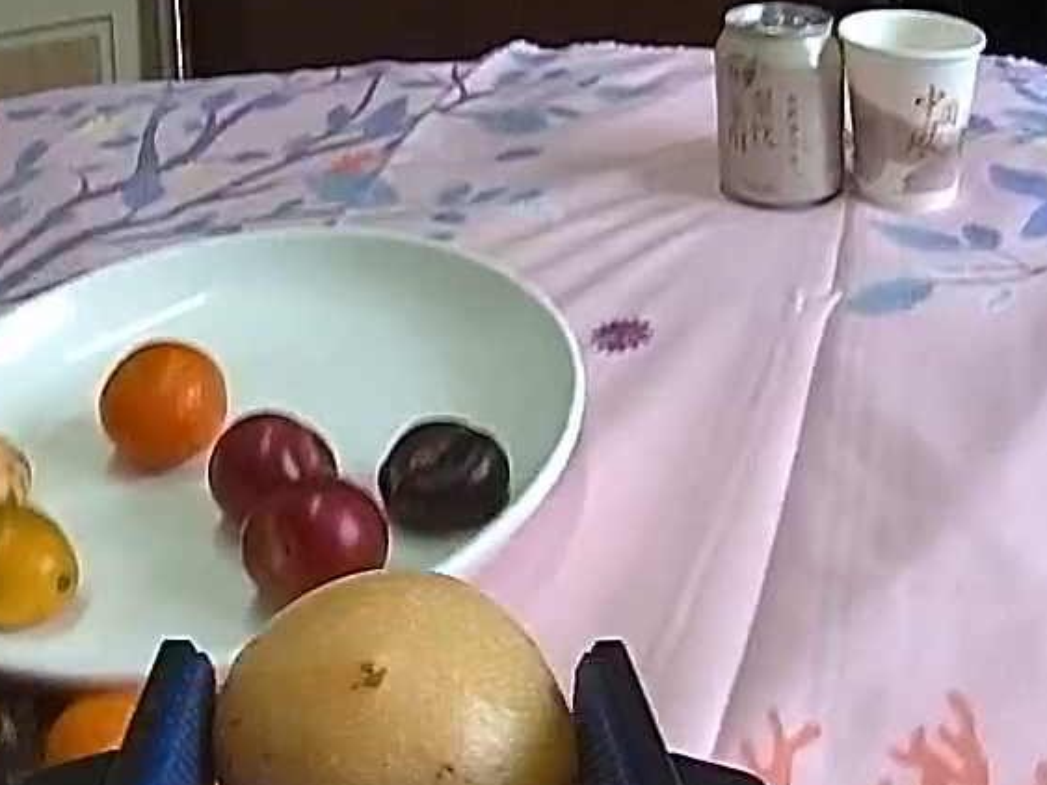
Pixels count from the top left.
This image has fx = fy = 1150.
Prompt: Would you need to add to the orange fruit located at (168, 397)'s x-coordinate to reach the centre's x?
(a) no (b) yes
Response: b

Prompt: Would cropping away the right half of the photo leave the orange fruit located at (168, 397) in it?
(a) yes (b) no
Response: a

